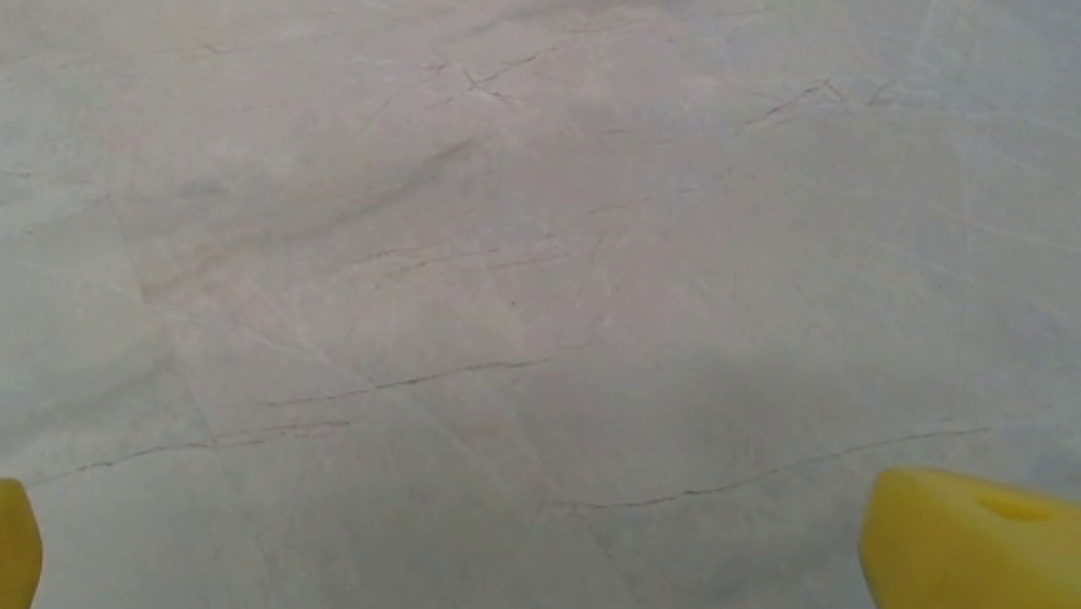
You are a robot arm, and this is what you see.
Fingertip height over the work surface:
7.0 centimeters
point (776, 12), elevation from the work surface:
0.0 centimeters
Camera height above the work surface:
16.3 centimeters
